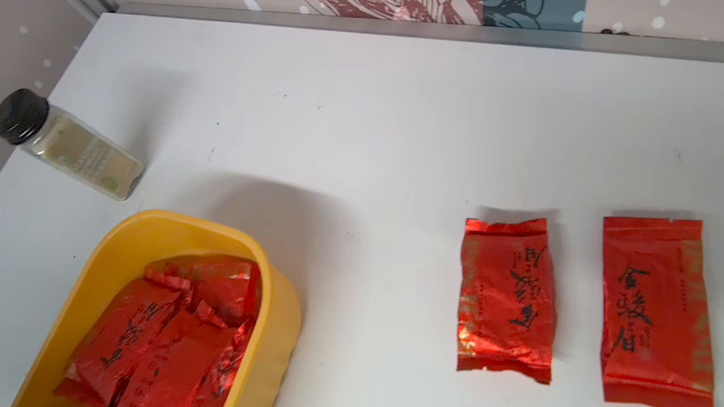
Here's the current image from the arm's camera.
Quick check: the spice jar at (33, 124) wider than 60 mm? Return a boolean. False
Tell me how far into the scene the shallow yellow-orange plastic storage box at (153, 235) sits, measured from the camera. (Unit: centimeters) 31.1 cm, roughly.
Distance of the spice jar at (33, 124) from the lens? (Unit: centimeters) About 32.9 cm.
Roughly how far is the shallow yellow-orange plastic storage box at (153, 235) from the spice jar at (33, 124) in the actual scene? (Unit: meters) About 0.135 m apart.
